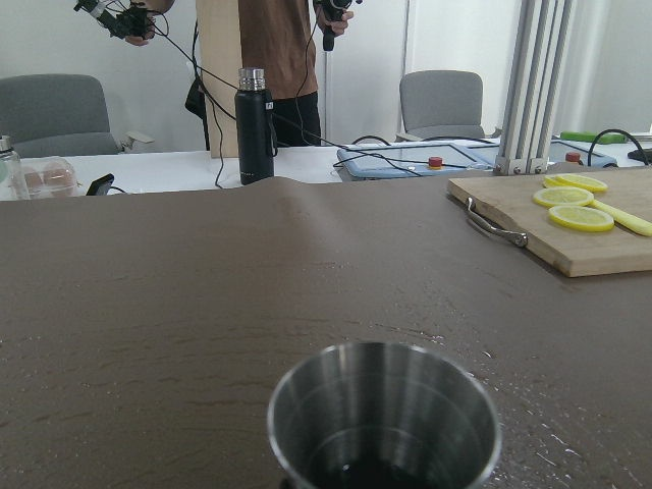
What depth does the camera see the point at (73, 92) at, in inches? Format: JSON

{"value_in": 78.7}

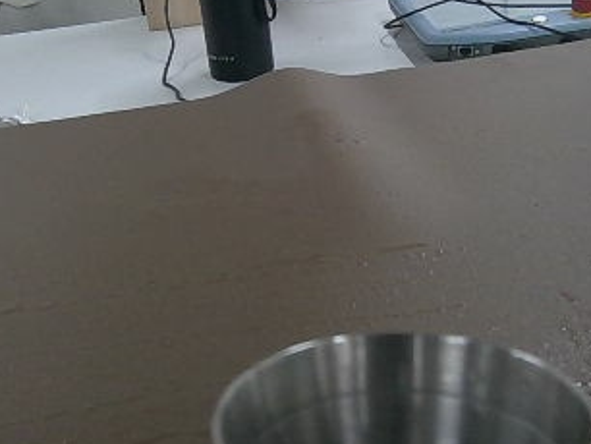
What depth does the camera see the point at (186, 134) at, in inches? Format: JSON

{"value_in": 21.6}

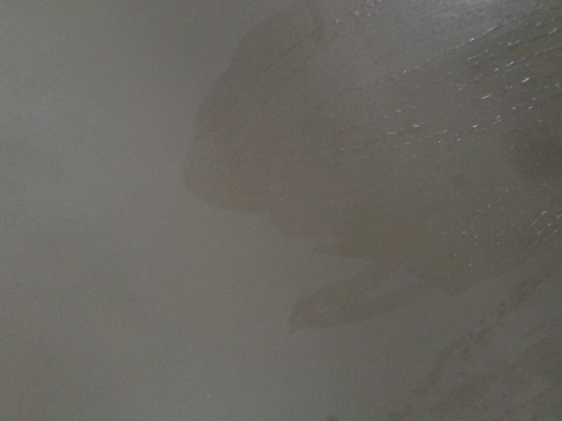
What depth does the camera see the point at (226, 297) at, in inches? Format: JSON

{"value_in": 15.5}

